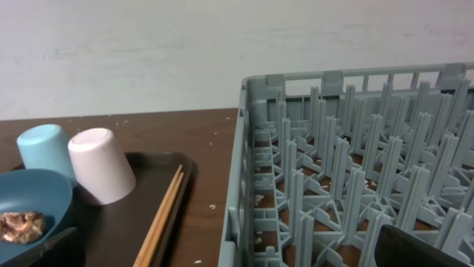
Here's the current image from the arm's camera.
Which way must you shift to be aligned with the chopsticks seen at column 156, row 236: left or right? left
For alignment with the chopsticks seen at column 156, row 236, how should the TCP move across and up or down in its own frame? left 8.5 centimetres / down 14.8 centimetres
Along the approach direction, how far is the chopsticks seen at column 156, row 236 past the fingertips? 17.1 centimetres
